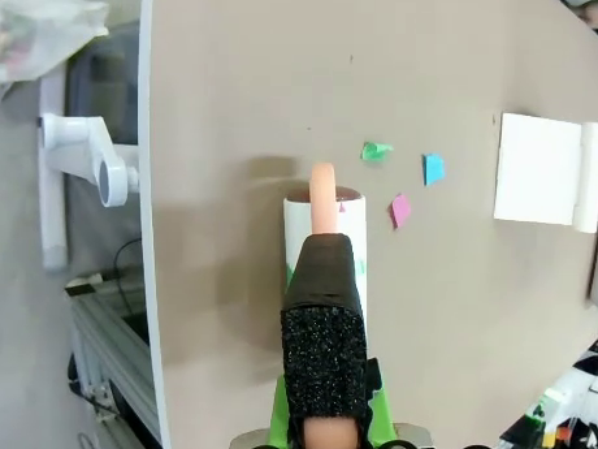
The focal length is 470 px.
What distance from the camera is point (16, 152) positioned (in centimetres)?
87.5

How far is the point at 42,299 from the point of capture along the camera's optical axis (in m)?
0.958

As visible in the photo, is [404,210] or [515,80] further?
[515,80]

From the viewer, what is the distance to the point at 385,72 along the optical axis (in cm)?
30.7

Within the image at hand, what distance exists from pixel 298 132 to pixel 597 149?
31.0 cm

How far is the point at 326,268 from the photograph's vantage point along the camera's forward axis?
0.465 feet

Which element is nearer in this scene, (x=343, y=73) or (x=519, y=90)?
(x=343, y=73)

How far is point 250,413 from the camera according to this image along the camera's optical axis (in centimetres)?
28.4

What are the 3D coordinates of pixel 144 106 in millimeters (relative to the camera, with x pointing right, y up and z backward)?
(-74, 57, -214)

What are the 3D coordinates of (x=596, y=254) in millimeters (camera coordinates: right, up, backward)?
(533, -47, -730)

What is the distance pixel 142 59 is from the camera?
213 mm

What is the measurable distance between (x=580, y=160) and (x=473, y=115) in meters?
0.131

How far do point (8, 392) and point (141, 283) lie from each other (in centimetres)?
43.8

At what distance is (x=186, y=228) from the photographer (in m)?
0.236

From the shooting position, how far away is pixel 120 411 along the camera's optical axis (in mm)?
928

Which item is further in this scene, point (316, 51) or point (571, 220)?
point (571, 220)

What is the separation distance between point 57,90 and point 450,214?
0.832 m
